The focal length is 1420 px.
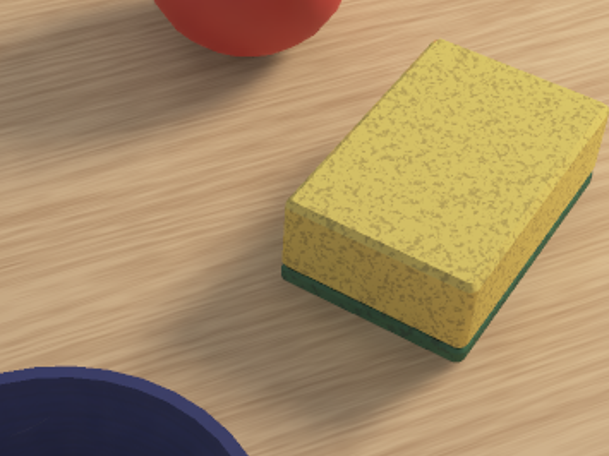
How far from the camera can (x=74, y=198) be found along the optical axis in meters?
0.478

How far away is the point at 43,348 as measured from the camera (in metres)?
0.431

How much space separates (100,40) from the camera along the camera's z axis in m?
0.539

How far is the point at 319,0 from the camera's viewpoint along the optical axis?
503 millimetres

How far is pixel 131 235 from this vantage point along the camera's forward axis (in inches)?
18.39

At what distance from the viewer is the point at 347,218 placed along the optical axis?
42.9 centimetres

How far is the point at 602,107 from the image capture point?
0.471 m

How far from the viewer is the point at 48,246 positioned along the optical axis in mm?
462

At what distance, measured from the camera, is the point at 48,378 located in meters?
0.290
